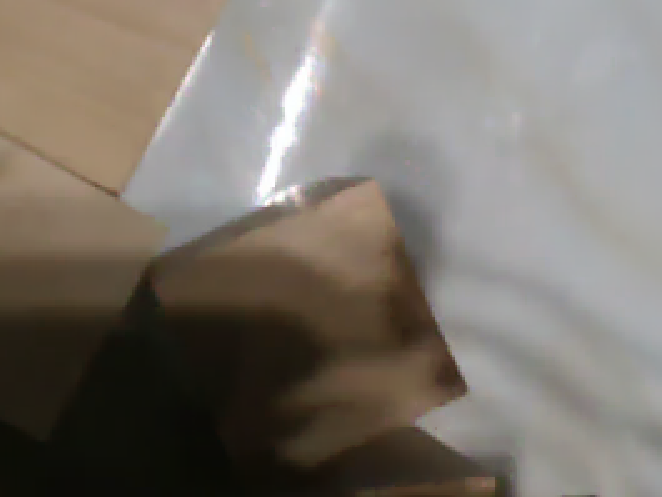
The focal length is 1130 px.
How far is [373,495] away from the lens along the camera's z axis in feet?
0.69

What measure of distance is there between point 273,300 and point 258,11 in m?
0.08

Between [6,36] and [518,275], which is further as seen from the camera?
[518,275]

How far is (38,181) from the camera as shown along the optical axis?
21.6cm

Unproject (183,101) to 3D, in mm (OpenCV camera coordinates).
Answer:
(-35, -35, 269)

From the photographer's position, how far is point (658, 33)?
0.949ft

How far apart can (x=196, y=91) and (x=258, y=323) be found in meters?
0.07

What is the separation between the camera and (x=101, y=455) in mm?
265

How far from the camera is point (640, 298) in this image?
29.0 centimetres

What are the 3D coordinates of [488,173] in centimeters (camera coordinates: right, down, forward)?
(3.8, -1.8, 28.2)

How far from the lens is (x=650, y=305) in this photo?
0.952ft

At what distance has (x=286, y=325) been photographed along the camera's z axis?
8.86 inches

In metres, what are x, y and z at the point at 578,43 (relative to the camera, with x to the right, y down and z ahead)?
(0.059, -0.049, 0.286)

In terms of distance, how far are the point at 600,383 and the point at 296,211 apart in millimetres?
103

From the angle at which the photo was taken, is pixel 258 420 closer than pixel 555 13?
Yes

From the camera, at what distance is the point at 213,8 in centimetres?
22.1

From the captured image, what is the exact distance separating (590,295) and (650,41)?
63 mm

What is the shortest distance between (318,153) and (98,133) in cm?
7.1

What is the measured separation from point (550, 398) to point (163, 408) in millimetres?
95

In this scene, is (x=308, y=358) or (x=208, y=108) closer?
(x=308, y=358)

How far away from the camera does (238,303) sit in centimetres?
22.3
